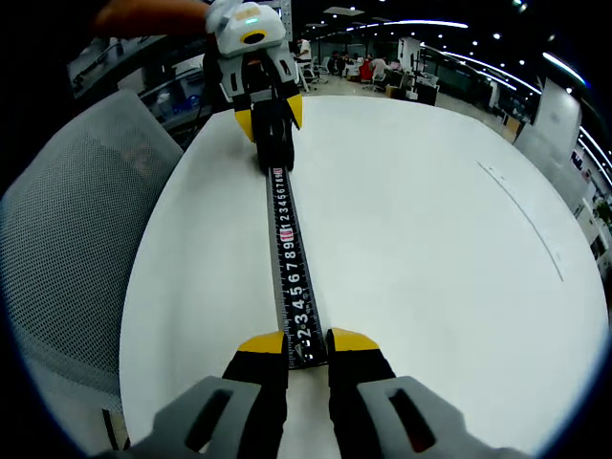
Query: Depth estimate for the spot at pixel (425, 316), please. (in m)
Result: approx. 0.126 meters
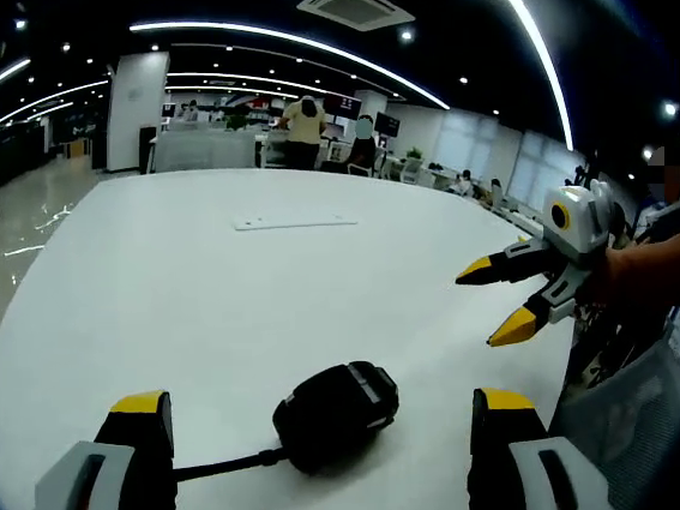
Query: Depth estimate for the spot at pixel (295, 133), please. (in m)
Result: approx. 3.046 meters
